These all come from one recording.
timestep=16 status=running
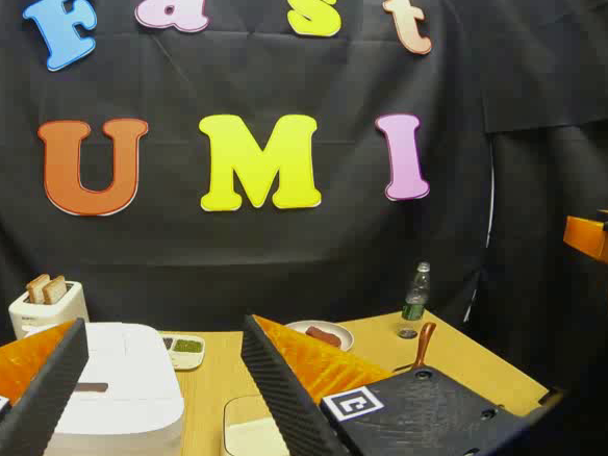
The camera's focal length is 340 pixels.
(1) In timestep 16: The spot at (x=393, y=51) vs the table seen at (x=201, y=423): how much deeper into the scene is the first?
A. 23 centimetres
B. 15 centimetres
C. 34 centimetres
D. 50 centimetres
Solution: D.
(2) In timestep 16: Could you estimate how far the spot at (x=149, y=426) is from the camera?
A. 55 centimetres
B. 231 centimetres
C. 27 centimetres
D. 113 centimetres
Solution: C.
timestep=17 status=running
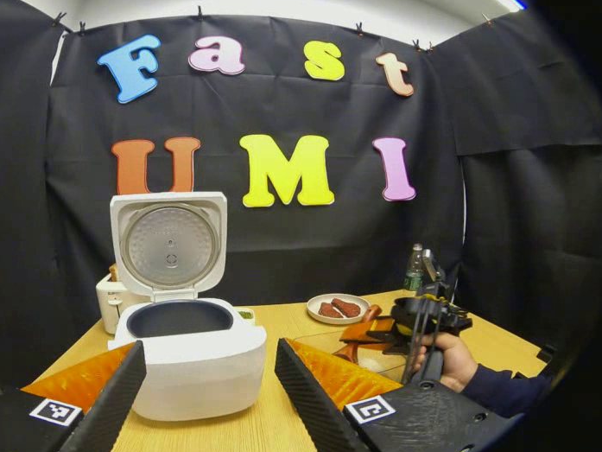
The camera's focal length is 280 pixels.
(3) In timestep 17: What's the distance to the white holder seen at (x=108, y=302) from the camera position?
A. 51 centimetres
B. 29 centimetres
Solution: A.
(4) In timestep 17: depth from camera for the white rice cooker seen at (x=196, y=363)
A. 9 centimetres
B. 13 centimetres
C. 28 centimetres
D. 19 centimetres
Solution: C.
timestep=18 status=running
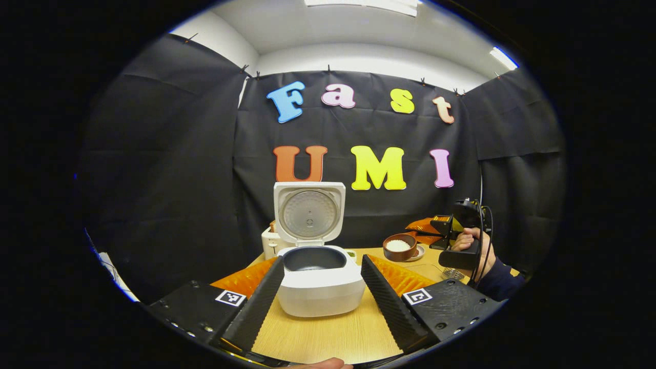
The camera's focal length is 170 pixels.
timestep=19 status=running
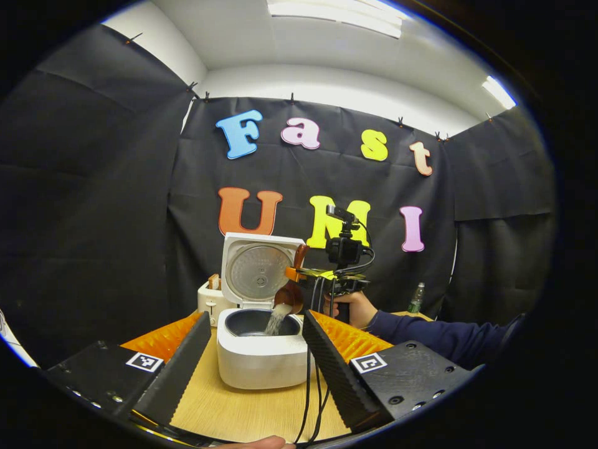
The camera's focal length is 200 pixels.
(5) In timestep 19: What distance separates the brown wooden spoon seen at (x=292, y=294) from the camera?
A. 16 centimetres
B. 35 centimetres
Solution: B.
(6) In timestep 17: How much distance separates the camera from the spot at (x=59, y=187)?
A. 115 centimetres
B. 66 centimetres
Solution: B.
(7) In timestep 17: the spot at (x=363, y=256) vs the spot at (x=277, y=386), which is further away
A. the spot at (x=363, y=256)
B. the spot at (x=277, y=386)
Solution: A.
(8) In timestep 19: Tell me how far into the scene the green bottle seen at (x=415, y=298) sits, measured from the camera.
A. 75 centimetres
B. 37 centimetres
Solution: A.
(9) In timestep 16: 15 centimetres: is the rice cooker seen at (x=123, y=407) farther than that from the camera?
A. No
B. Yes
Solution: B.
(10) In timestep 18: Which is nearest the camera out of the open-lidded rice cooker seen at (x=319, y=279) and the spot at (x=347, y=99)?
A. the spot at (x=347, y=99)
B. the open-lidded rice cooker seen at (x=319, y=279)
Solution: B.
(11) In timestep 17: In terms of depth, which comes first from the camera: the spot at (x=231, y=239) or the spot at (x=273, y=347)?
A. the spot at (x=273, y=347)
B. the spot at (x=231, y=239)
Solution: A.
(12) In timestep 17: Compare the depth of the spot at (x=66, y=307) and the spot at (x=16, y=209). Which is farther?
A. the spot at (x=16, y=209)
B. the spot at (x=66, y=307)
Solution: B.
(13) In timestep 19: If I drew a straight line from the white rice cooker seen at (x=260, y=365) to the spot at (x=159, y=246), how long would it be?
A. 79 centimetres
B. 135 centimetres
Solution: A.
